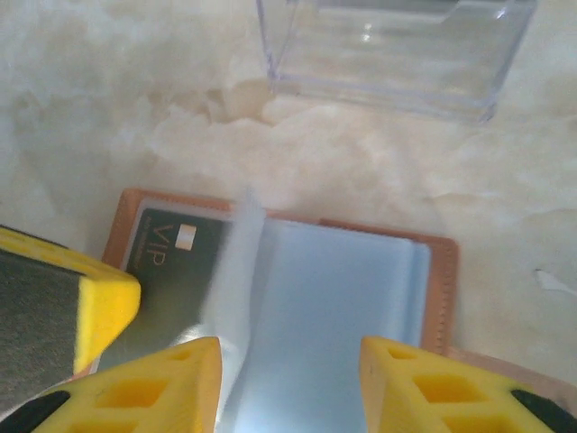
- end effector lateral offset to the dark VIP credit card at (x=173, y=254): Left by 5 cm
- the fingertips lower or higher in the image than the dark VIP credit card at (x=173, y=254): Lower
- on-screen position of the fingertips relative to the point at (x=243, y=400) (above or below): Above
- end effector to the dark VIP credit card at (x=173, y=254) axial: 7 cm
